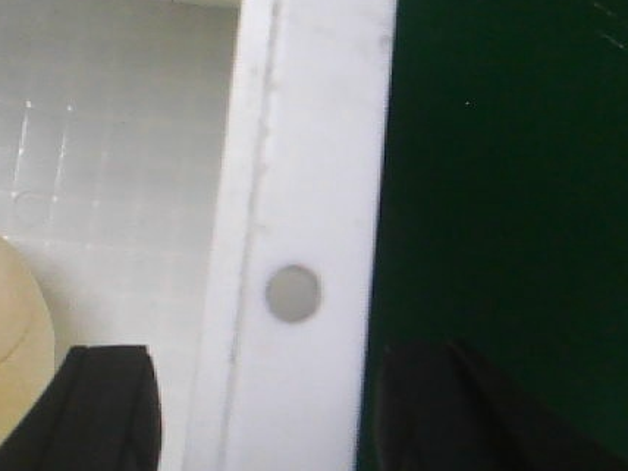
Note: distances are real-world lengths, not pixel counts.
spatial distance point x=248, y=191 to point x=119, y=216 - 218 millimetres
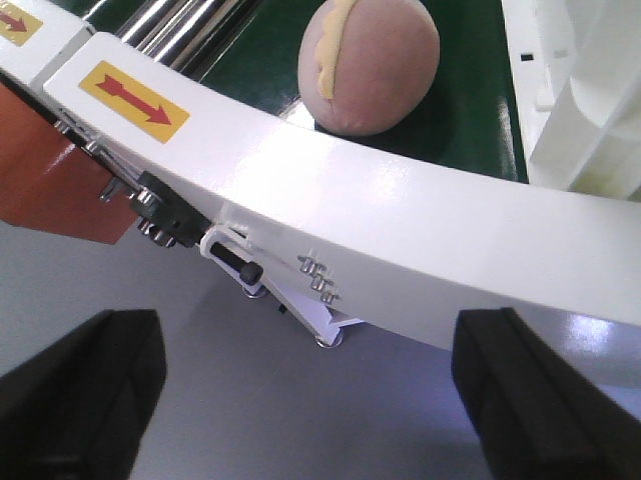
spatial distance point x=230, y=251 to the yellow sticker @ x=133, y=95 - 123 millimetres
